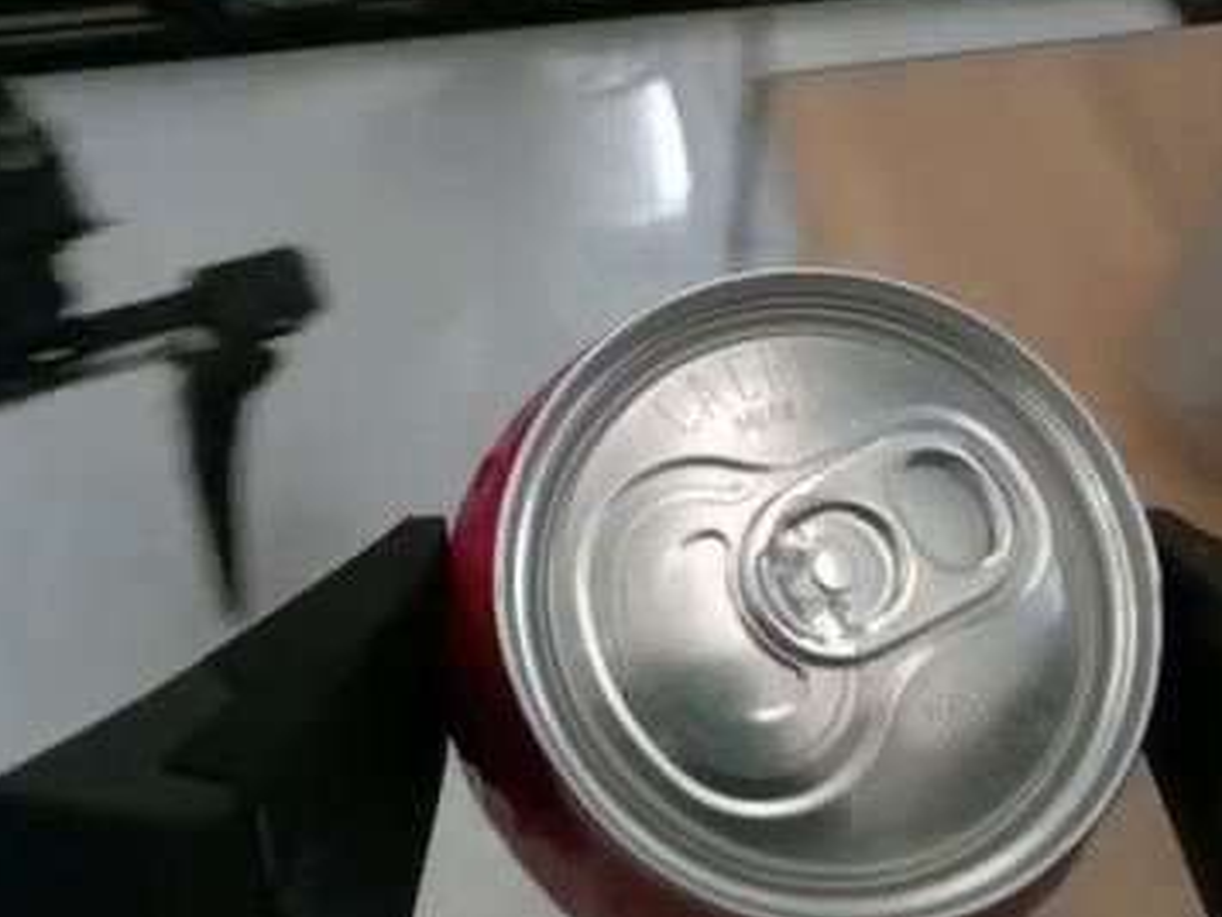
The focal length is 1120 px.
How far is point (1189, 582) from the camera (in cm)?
9.1
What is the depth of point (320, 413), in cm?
44.5
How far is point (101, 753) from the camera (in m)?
0.06
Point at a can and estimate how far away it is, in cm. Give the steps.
Position in the image: (804, 609)
Edge pixels: (548, 892), (1058, 382)
Size in pixels = √((1058 − 548)² + (892 − 382)²) = 721 px
Physical size ≈ 6.1 cm
Depth = focal length × physical size ÷ size in pixels = 1120 × 6.1 ÷ 721 = 9.5 cm
